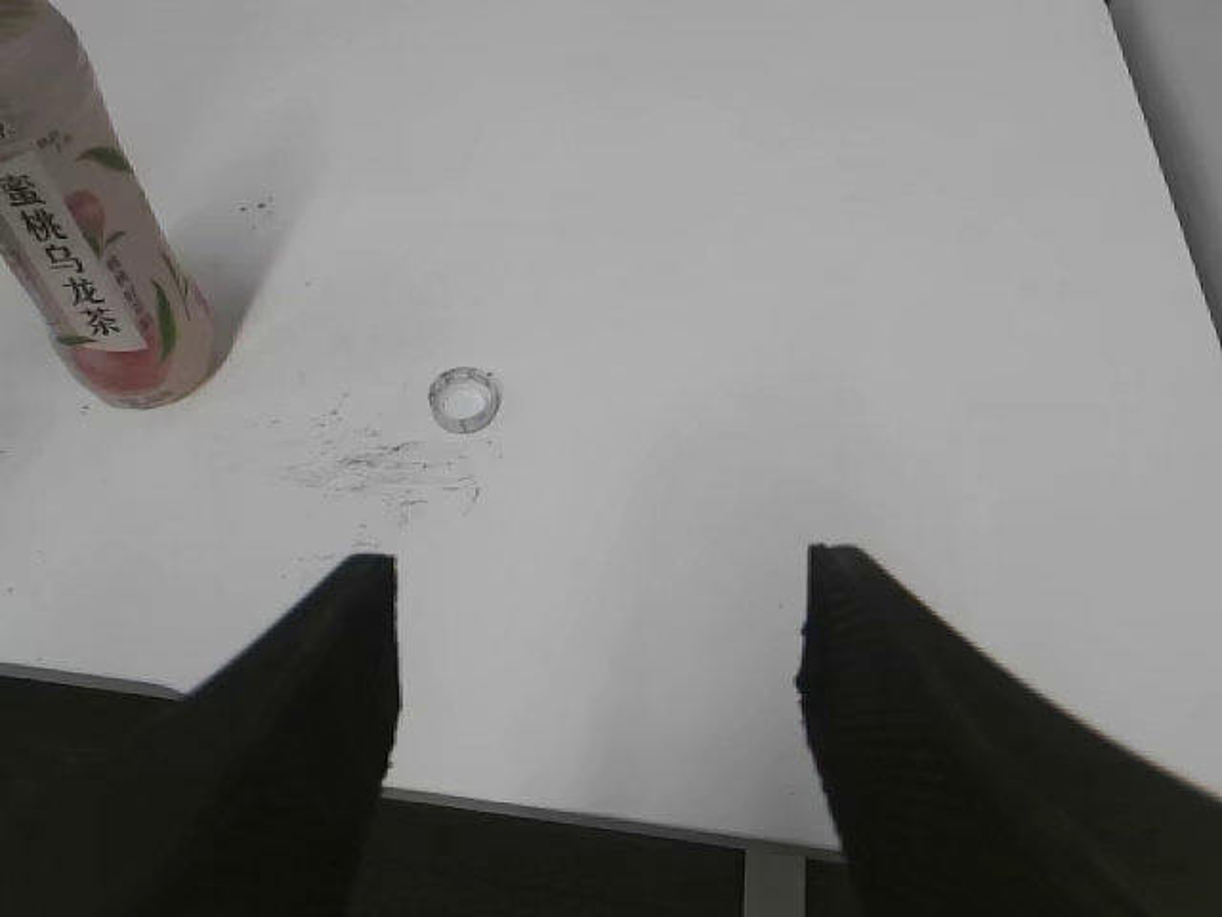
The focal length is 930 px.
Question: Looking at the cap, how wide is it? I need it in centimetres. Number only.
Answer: 3

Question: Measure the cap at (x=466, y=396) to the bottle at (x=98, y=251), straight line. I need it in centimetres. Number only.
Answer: 16

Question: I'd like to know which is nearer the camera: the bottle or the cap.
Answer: bottle

